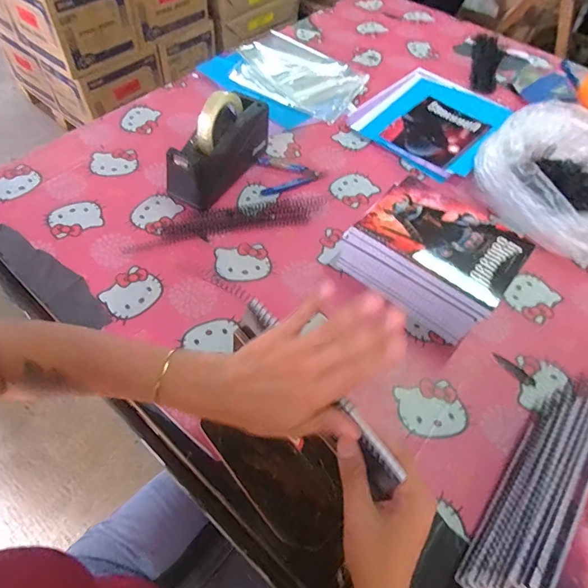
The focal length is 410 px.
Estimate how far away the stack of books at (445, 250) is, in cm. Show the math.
Edge pixels: (373, 206), (496, 309)
Physical span ≈ 22.2 cm
Apparent span = √((496 - 373)² + (309 - 206)²) = 160 px
Depth = focal length · physical span / apparent span = 410 · 22.2 / 160 = 56.9 cm
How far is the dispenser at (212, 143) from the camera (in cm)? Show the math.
Edge pixels: (255, 100), (177, 203)
Physical span ≈ 20.5 cm
Apparent span = √((255 - 177)² + (203 - 100)²) = 129 px
Depth = focal length · physical span / apparent span = 410 · 20.5 / 129 = 65.2 cm
